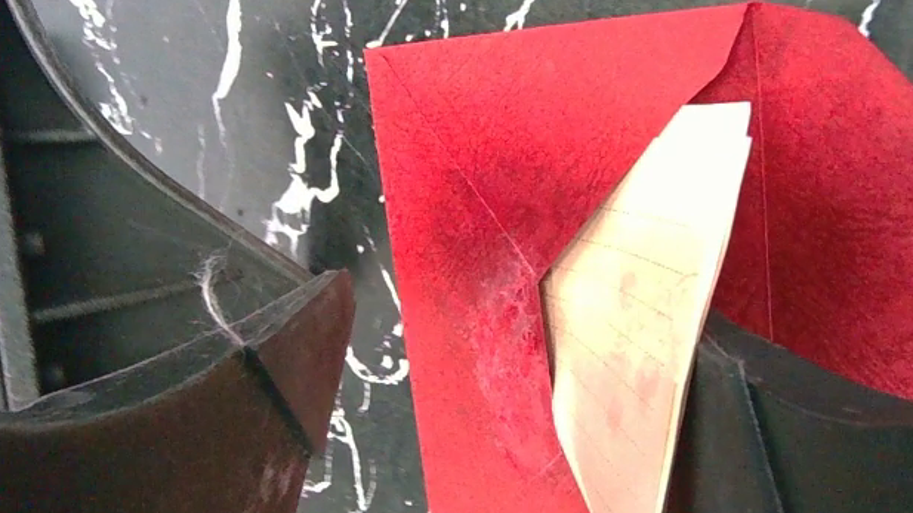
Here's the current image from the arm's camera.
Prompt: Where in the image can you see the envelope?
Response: 901,249

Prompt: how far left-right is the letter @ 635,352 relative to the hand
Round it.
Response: 3 cm right

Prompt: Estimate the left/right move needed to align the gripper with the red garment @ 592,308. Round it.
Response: no red garment visible

